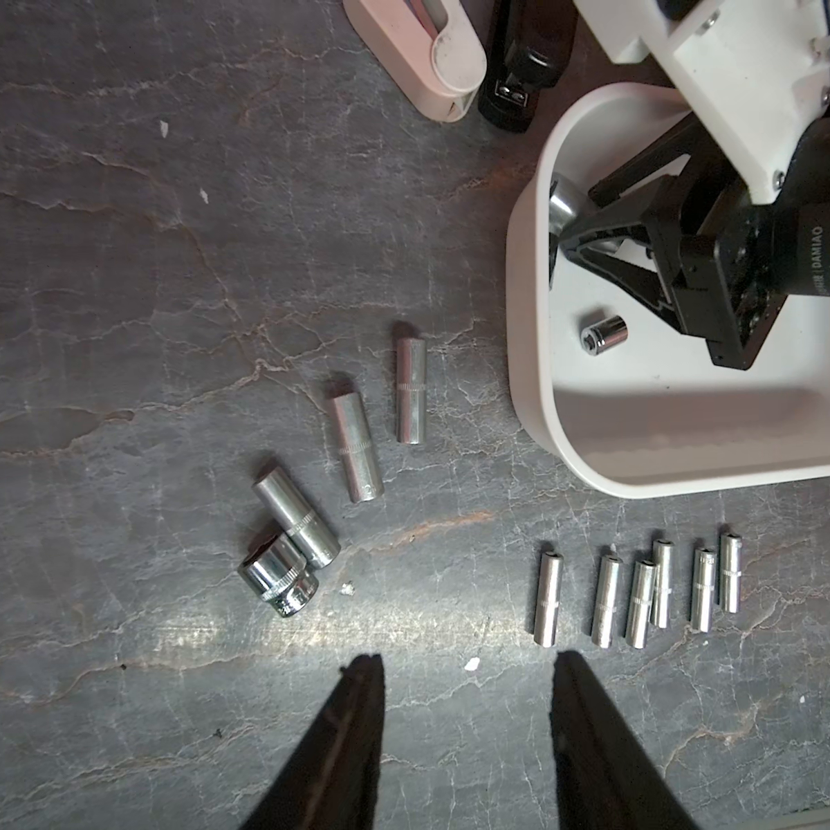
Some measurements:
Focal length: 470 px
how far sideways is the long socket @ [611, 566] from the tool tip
8.4 cm to the right

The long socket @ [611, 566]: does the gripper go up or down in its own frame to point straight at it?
down

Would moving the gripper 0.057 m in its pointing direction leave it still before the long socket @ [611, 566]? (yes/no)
yes

